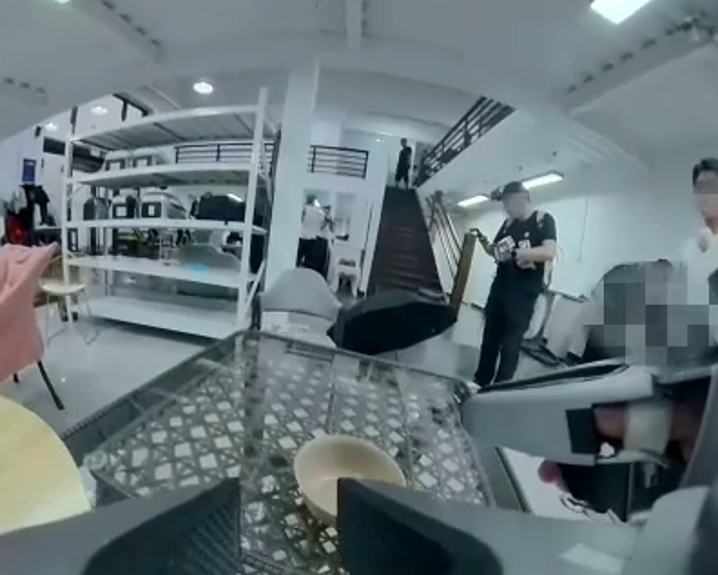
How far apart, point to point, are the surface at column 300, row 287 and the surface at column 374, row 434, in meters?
Best guess: 1.255 m.
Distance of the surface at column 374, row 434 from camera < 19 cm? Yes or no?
no
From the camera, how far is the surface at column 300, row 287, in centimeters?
157.2 cm or so.
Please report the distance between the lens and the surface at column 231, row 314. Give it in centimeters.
The camera is 223.1 cm from the surface at column 231, row 314.
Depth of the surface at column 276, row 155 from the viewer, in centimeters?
Approximately 220.4 cm.
